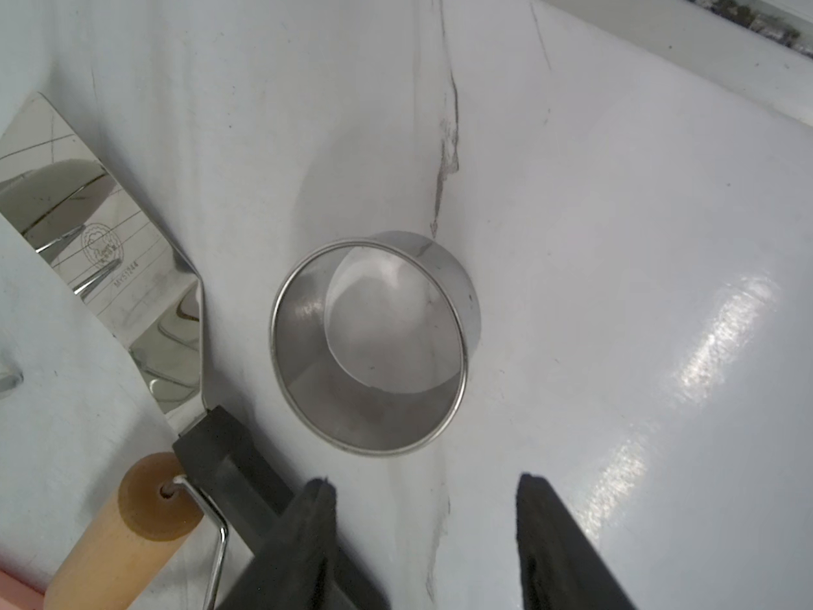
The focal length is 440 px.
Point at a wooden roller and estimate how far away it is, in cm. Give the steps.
Pixel: (146, 519)
Edge pixels: (89, 524), (155, 575)
Size in the image = sqrt((155 - 89)**2 + (575 - 524)**2) = 83 px
True size ~ 3.5 cm
Depth = focal length * true size / size in the image = 440 * 3.5 / 83 = 18.6 cm
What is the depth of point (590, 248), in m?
0.151
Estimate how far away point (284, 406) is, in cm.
19.6
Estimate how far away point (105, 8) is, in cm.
18.7
